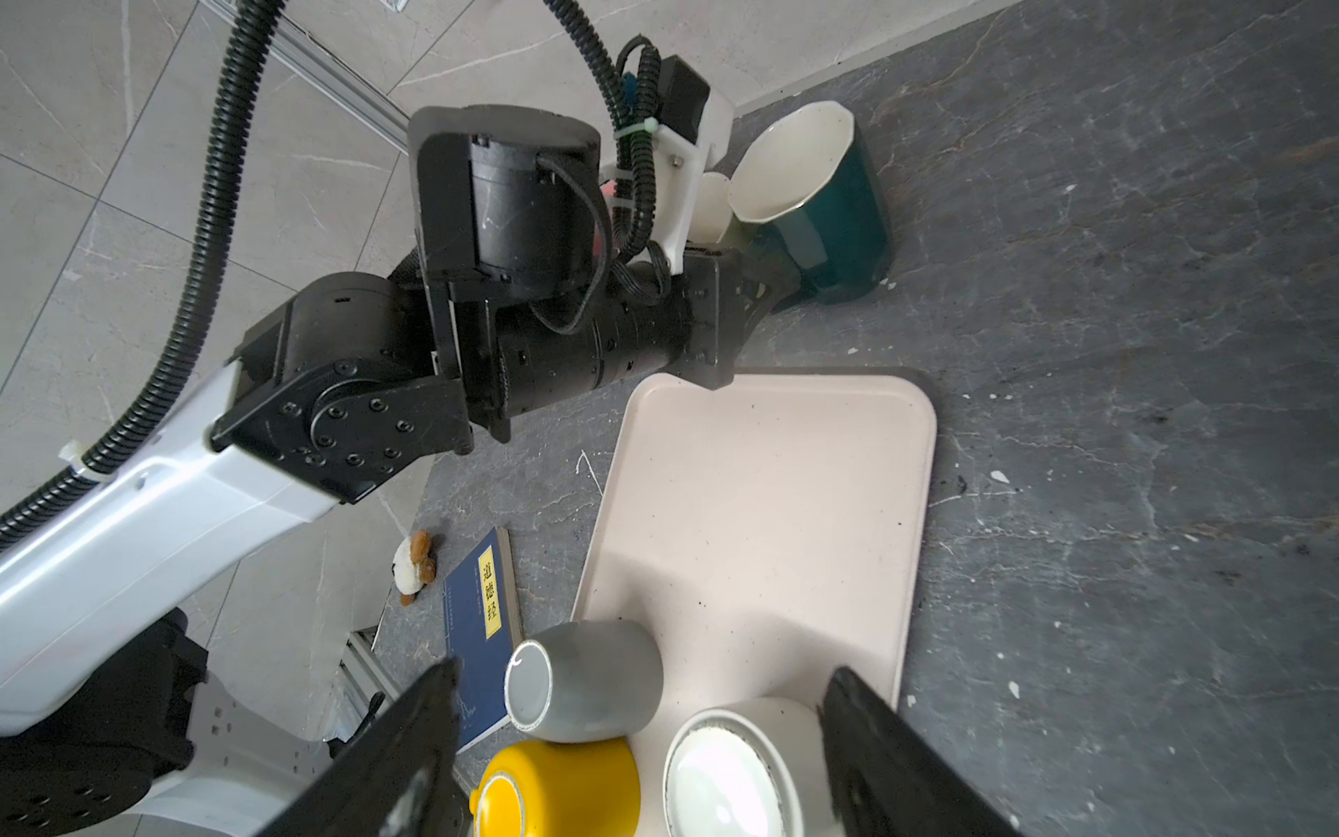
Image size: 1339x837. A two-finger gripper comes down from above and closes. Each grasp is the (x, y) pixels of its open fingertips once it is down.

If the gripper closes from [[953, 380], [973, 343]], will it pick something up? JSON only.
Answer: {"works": false, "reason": "misses"}

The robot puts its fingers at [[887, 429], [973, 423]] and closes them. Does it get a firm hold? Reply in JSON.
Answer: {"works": true}

